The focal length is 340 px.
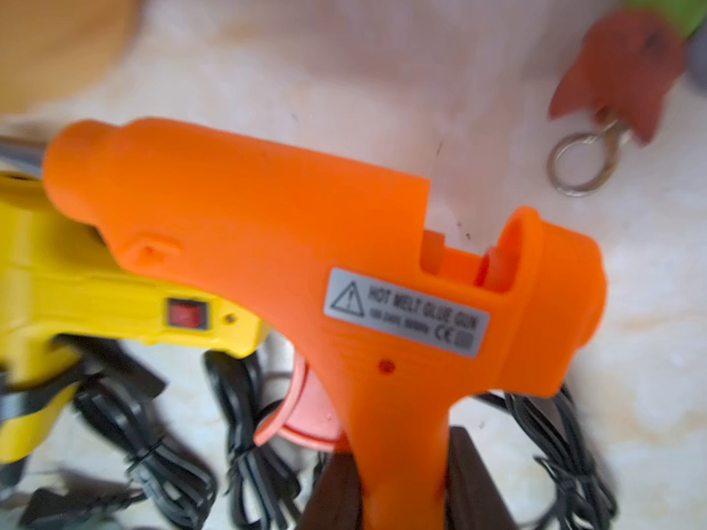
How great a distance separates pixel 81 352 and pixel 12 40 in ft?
0.345

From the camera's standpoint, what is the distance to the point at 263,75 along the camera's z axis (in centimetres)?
12.1

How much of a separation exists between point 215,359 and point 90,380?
6.0cm

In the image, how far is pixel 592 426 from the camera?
14.4 centimetres

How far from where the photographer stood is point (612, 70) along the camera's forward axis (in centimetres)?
8.1

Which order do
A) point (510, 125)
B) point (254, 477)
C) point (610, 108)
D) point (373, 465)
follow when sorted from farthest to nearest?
point (254, 477) → point (510, 125) → point (610, 108) → point (373, 465)

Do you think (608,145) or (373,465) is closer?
(373,465)

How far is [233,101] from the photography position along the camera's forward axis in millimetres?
126

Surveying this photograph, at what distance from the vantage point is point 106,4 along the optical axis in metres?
0.123

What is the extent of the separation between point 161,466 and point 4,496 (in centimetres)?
13.9

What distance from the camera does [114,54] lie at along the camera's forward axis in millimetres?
129

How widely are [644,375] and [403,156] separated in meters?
0.135

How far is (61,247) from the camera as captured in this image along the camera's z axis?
13.0 centimetres

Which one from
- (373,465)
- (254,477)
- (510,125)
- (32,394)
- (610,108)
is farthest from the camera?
(254,477)

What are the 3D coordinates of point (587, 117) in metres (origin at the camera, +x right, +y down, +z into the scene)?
(0.078, -0.046, 0.103)

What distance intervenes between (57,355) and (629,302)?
0.736 ft

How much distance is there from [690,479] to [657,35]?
0.190m

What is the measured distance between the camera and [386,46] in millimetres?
109

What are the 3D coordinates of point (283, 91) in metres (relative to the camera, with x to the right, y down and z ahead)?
(-0.023, -0.056, 0.121)

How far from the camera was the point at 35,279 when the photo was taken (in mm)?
129

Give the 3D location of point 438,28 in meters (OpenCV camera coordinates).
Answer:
(0.028, -0.070, 0.105)

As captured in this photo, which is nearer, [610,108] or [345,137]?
[610,108]

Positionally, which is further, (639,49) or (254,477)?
(254,477)
